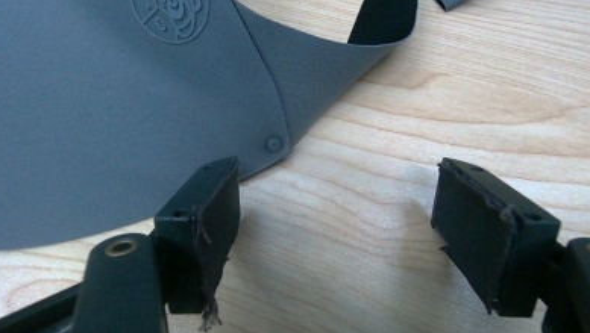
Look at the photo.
the spot at (290, 6) depth (from camera): 16.3 cm.
est. distance the spot at (443, 200) to the spot at (316, 77): 5.5 cm.
camera-nearest of the spot at (443, 200) and the spot at (126, 197): The spot at (443, 200).
the spot at (505, 118) camera range: 12.6 cm.
sensor-to-spot at (203, 289) distance: 6.9 cm.
point-to-point distance the spot at (290, 6)–the spot at (203, 289): 14.3 cm.
